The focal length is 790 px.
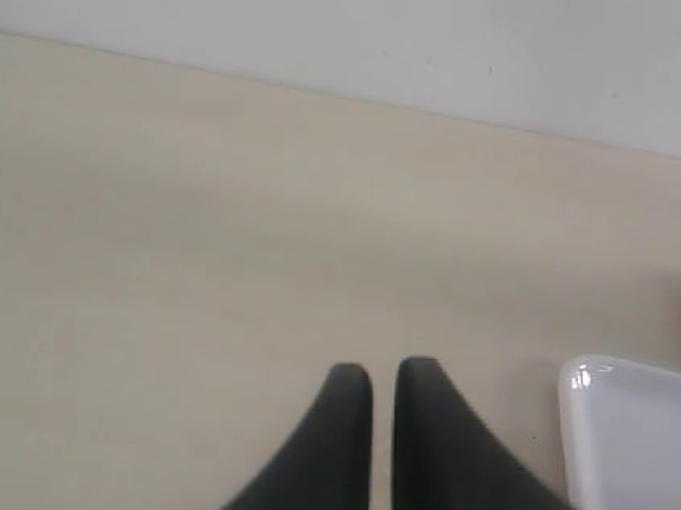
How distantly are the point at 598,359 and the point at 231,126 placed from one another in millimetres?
312

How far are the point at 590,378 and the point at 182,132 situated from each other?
32.3 centimetres

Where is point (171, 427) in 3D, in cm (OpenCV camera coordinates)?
(-7.0, 7.2, 33.8)

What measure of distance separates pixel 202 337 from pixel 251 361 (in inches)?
1.10

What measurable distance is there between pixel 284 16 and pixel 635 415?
41.2cm

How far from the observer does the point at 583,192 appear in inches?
23.46

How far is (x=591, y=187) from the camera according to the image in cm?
60.6

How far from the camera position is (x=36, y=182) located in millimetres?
475

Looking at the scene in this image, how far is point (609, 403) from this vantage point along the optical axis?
395 millimetres

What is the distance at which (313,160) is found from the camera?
56.2 cm

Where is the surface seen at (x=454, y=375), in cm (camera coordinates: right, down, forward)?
(5.7, 6.0, 39.5)

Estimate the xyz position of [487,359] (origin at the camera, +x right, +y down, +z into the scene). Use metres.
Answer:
(0.076, 0.054, 0.409)

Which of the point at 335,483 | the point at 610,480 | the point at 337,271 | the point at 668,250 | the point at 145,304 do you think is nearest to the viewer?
the point at 335,483

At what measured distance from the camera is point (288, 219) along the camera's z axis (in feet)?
1.606

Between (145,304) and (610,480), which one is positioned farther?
(145,304)

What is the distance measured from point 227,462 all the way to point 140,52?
431mm

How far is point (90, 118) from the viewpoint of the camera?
554 millimetres

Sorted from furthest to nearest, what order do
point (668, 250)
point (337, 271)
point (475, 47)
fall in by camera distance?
1. point (475, 47)
2. point (668, 250)
3. point (337, 271)

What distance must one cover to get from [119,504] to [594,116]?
519 millimetres

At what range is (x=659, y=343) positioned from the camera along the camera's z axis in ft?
1.470

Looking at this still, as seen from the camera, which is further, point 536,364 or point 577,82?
point 577,82

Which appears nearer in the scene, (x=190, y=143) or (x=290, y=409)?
(x=290, y=409)

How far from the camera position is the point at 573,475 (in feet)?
1.130
